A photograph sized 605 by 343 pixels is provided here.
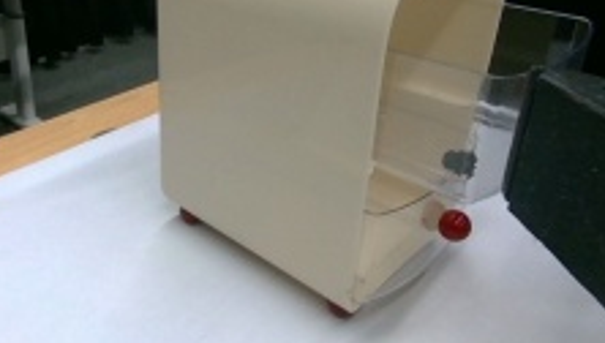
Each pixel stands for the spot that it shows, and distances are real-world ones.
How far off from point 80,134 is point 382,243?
0.351 metres

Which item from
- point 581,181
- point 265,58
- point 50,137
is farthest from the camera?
point 50,137

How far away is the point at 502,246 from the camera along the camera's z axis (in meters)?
0.432

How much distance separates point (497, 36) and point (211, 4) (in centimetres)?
16.4

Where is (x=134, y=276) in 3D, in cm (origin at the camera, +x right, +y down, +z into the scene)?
(-10.4, 6.5, 36.3)

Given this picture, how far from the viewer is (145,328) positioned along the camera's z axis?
32.9 cm

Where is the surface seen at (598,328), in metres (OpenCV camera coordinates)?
(0.160, 0.085, 0.370)

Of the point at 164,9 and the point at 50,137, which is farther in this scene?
the point at 50,137

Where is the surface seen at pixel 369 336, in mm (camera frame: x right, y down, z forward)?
(34, 89, 345)

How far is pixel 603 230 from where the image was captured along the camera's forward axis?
93 millimetres

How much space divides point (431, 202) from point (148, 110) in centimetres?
36.8

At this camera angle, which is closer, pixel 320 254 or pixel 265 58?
pixel 265 58

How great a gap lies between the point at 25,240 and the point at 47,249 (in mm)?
19

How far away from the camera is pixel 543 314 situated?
0.376 m

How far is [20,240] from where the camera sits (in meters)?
0.379

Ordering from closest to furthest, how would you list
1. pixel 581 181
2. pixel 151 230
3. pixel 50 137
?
pixel 581 181 < pixel 151 230 < pixel 50 137

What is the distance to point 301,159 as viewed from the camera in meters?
0.312

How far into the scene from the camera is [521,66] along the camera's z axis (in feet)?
1.146

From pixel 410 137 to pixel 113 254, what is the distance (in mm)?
210

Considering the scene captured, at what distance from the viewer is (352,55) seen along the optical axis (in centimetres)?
27.0

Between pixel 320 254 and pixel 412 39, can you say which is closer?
pixel 320 254

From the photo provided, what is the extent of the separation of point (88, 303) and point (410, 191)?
19.2cm

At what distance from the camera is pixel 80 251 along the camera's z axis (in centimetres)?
37.7
